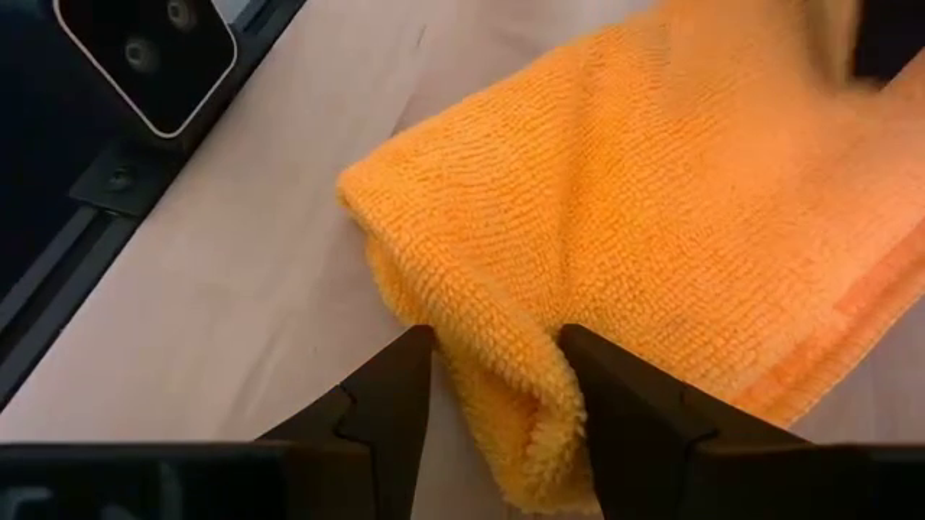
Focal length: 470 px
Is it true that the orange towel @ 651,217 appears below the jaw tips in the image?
No.

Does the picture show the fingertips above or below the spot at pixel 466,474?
Above.

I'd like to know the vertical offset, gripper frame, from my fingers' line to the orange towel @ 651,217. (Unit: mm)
Up by 23 mm.

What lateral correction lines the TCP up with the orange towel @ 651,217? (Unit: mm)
Right by 41 mm.

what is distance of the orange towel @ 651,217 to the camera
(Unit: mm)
Approx. 126 mm.

